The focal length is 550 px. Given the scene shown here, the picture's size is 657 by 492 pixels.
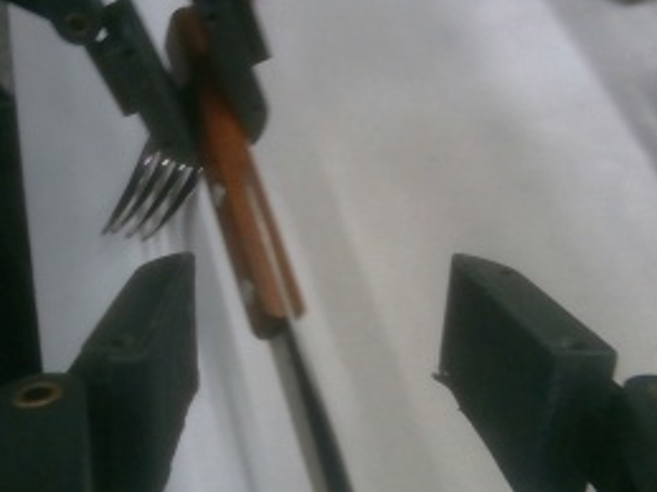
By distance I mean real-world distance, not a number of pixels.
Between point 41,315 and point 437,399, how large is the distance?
0.127m

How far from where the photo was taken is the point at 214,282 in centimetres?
17.7

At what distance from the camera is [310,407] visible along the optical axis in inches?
6.52

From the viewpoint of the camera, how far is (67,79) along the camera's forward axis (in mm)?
202

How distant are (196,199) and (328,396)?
0.261ft

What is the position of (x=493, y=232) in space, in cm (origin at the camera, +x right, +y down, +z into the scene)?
(5.5, -0.5, 19.2)

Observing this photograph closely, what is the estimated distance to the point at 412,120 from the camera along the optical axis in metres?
0.206

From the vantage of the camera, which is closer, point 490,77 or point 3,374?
point 3,374

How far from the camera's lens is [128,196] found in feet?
0.607

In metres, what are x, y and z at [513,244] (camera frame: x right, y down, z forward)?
(0.061, 0.000, 0.191)

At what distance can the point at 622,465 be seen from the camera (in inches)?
2.60

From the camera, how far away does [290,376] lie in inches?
6.63

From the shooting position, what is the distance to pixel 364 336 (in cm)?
17.5

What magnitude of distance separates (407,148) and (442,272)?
0.047m

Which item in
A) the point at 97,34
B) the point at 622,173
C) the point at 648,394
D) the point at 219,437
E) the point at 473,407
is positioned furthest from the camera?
the point at 622,173

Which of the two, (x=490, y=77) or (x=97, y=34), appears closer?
(x=97, y=34)

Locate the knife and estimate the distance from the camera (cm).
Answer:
(249, 242), 13.0 cm
